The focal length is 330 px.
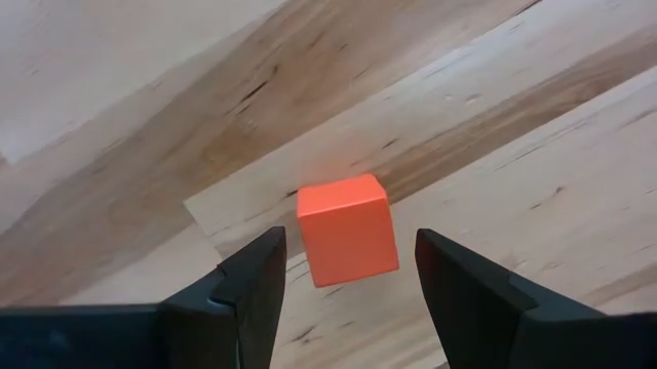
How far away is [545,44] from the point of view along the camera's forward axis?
4.88 inches

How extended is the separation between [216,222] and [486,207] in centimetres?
11.1

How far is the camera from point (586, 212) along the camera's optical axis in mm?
144

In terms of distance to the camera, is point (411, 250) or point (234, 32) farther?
point (411, 250)

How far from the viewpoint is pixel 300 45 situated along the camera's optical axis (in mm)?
118

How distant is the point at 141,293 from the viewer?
0.451ft

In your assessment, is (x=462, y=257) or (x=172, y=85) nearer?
(x=462, y=257)

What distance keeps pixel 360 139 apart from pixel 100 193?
0.101 meters

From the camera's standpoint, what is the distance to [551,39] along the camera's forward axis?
0.124 meters

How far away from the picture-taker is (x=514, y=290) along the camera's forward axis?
6.6cm

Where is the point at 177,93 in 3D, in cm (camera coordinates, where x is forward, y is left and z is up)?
(11.8, 5.5, 3.4)

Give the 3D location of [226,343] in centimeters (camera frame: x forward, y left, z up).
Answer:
(5.9, 1.9, -2.8)

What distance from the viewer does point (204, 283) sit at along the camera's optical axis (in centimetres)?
6.9

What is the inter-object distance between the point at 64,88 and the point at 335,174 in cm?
10.1

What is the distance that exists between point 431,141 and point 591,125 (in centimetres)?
6.7

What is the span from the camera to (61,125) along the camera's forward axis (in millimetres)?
118

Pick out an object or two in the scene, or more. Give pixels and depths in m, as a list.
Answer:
- red-orange cube (346, 228): 0.109 m

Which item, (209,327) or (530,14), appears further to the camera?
(530,14)
